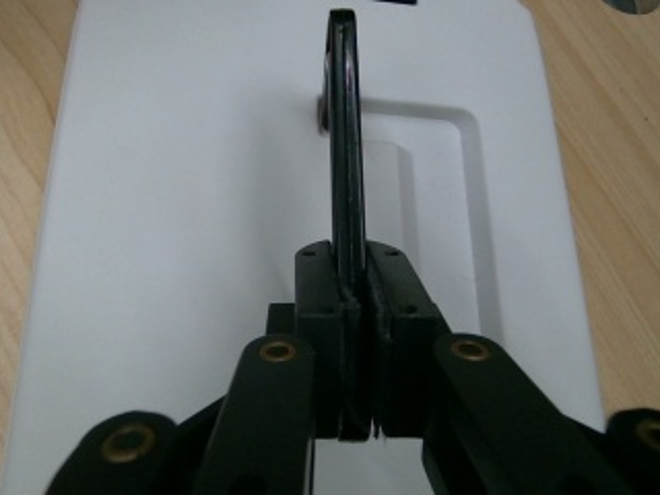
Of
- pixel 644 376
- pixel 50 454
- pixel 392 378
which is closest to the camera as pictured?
pixel 392 378

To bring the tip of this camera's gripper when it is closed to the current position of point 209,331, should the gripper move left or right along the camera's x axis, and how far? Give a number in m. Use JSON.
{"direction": "left", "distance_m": 0.042}

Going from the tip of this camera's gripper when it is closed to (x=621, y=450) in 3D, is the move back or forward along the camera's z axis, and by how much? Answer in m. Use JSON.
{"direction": "back", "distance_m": 0.055}

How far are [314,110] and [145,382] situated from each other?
11.2 cm

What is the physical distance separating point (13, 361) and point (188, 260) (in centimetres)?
6.4

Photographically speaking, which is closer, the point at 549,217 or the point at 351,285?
the point at 351,285

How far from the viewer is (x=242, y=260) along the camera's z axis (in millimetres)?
149

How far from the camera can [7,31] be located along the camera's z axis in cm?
16.5

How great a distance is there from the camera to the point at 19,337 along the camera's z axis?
0.14m

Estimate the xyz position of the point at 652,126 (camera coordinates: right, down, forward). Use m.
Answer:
(0.154, -0.058, 0.220)

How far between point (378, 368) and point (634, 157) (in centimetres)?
19.6

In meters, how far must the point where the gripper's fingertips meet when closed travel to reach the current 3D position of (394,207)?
0.06

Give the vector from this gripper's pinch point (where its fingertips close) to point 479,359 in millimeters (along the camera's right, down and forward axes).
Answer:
(20, 11, -42)

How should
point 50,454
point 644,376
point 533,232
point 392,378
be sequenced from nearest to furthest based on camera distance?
point 392,378 < point 50,454 < point 533,232 < point 644,376

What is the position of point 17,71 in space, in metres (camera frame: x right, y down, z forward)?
(-0.118, -0.067, 0.162)

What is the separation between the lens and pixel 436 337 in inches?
3.04

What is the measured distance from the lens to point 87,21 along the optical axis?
153mm

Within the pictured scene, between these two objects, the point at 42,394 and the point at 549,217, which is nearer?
the point at 42,394

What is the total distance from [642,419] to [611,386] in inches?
5.54

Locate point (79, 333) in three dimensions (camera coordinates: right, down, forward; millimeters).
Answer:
(-76, 26, 132)

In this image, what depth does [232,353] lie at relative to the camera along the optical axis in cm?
13.9

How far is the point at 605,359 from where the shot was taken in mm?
181

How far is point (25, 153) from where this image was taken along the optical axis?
0.15 meters

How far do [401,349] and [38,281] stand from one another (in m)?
0.12

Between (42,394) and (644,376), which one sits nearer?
(42,394)

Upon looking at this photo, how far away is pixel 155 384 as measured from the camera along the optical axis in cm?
13.2

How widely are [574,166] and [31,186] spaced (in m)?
0.22
